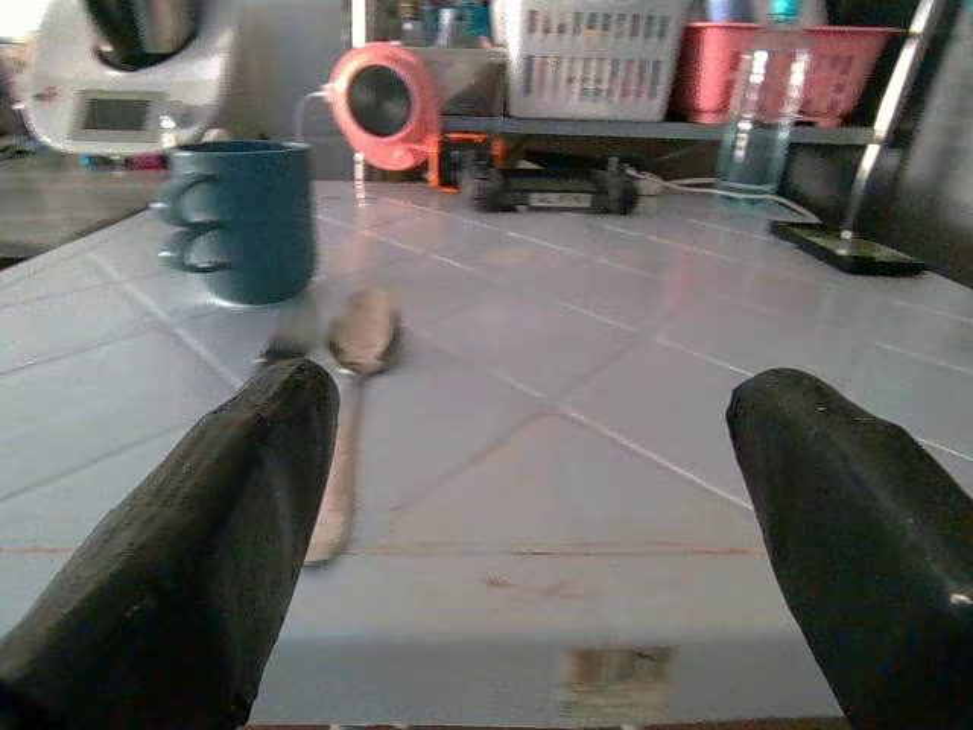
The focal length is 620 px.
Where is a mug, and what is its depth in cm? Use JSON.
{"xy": [242, 216], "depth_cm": 36.2}
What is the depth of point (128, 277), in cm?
43.7
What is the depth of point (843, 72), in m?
0.816
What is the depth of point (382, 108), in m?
0.792
